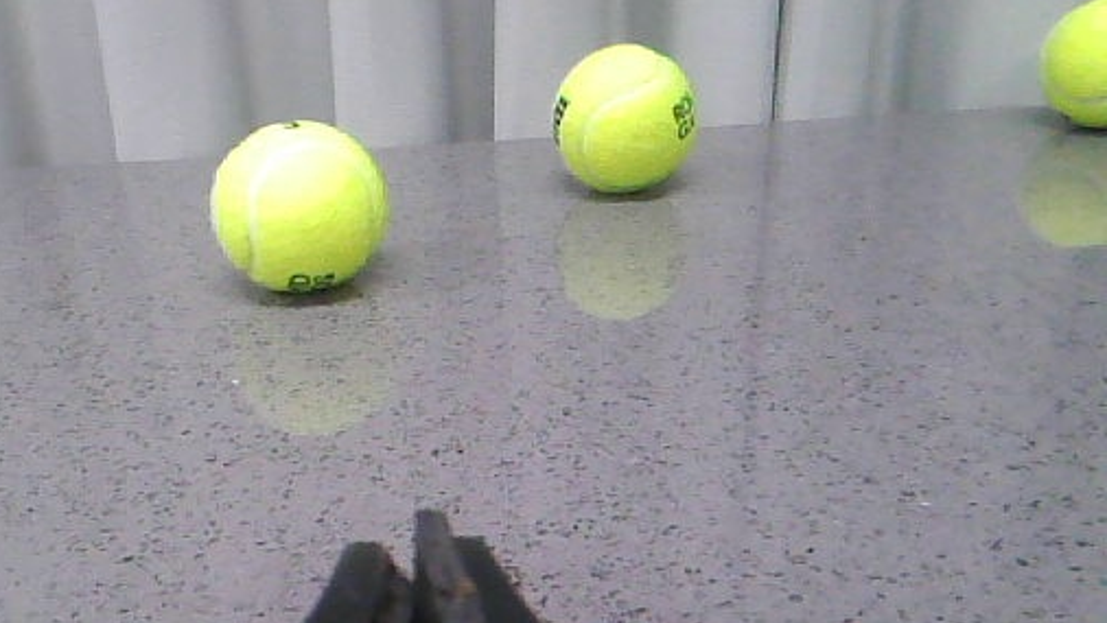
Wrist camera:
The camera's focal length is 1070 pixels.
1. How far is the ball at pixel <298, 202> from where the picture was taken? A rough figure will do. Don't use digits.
forty-one centimetres
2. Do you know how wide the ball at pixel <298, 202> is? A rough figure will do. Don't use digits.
seven centimetres
